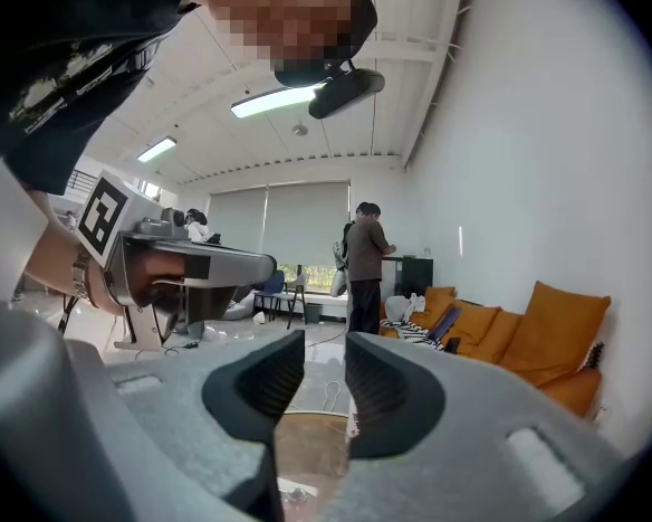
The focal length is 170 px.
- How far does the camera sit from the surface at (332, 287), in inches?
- 100.0 inches.
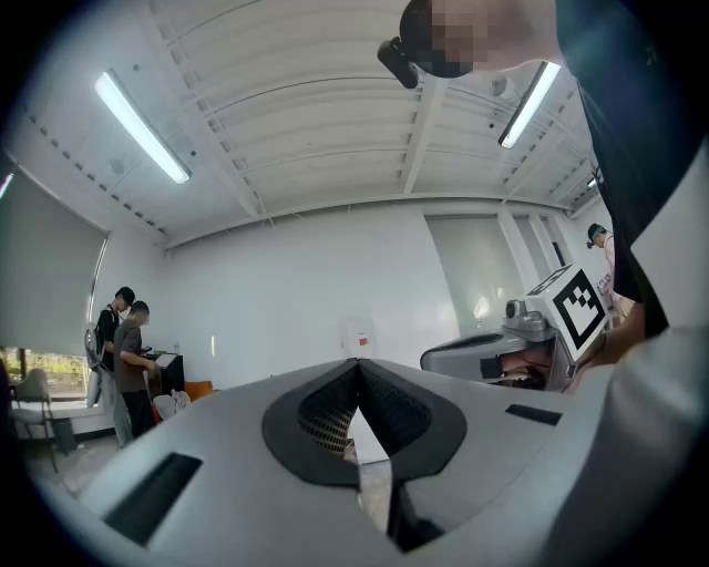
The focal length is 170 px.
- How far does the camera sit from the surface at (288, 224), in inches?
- 86.9 inches.
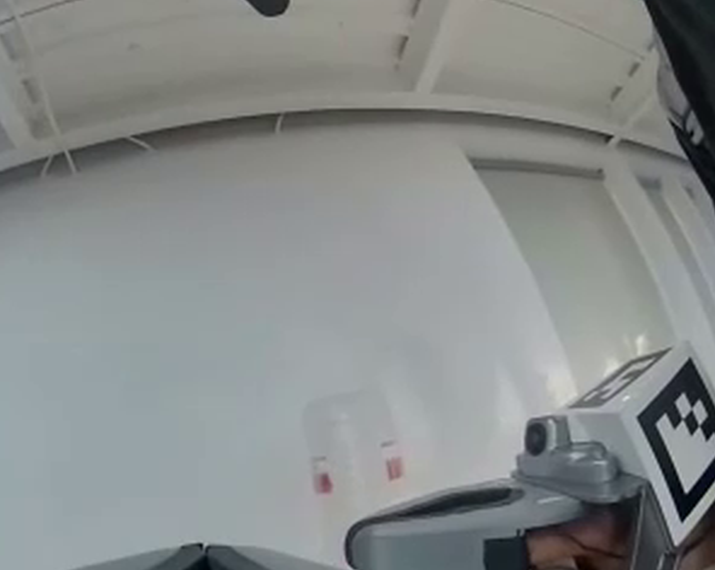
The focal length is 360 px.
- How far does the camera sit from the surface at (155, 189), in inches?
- 62.5 inches.
